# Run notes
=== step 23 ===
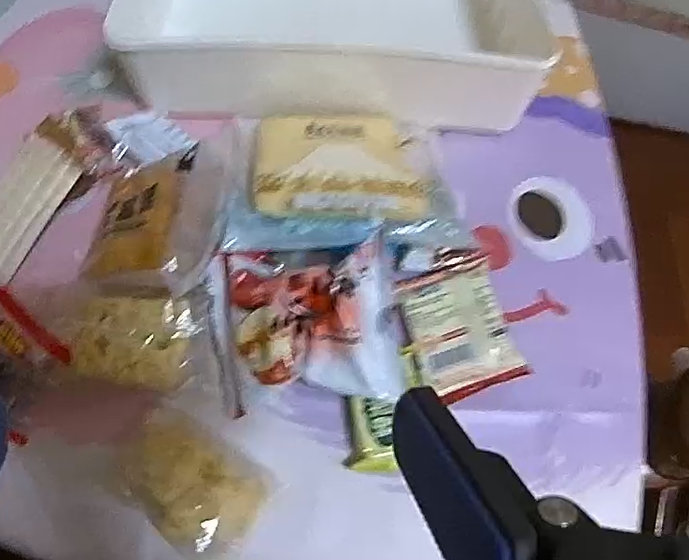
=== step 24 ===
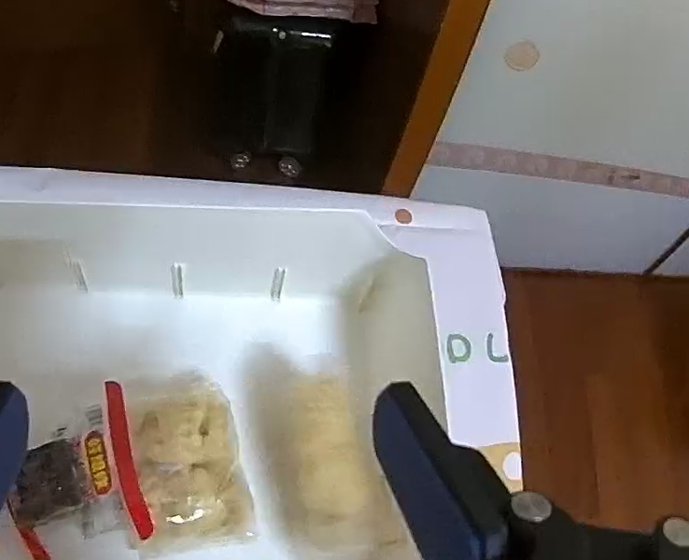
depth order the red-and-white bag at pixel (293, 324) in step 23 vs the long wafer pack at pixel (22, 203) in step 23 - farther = the long wafer pack
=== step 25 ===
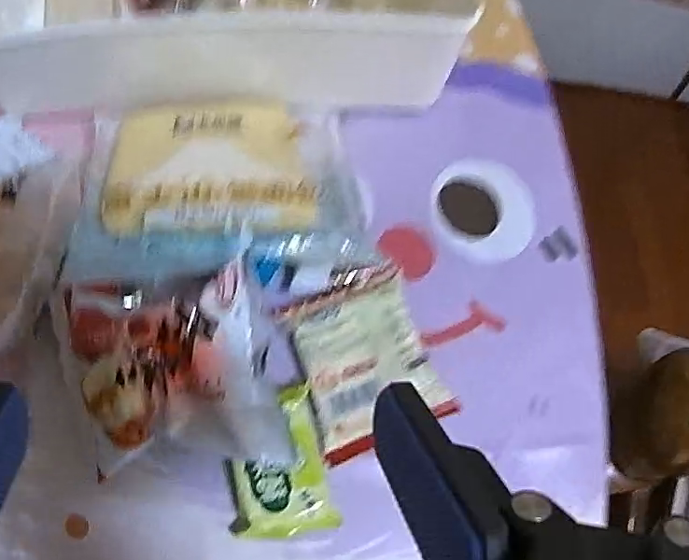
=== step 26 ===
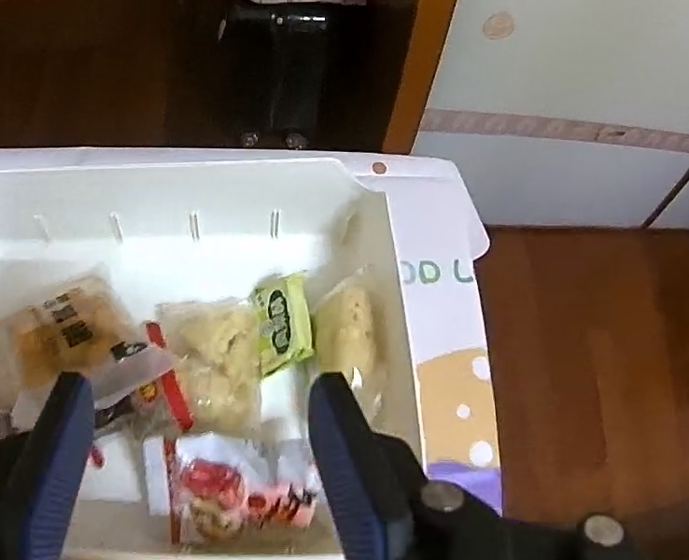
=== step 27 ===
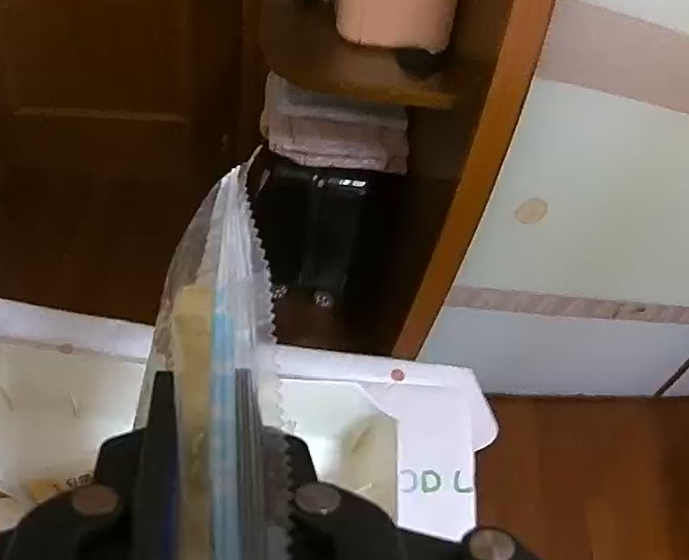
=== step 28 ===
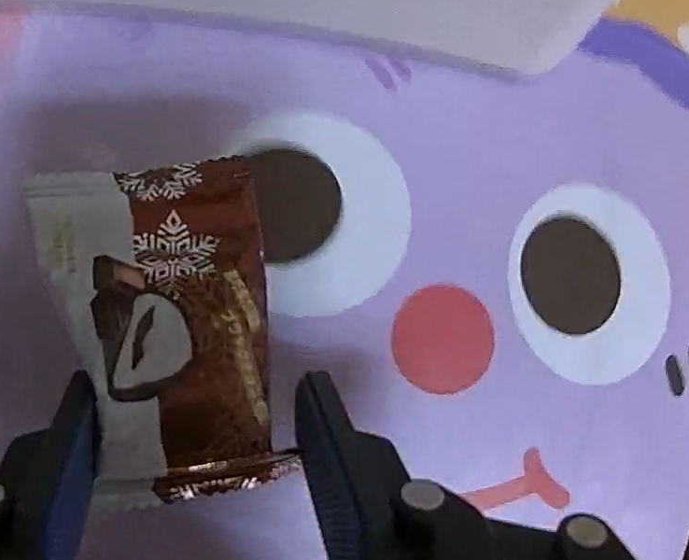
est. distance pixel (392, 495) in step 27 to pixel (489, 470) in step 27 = 0.918 meters
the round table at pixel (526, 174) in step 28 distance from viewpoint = 0.186 meters
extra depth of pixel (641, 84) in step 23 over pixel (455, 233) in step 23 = 0.834 meters
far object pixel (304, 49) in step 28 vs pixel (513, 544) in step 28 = pixel (304, 49) in step 28
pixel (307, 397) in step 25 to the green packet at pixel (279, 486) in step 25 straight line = 0.045 meters
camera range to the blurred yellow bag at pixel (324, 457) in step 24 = 0.260 meters
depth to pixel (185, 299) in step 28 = 0.107 meters
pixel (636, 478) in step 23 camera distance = 0.315 meters
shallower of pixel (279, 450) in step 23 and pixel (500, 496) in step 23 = pixel (500, 496) in step 23
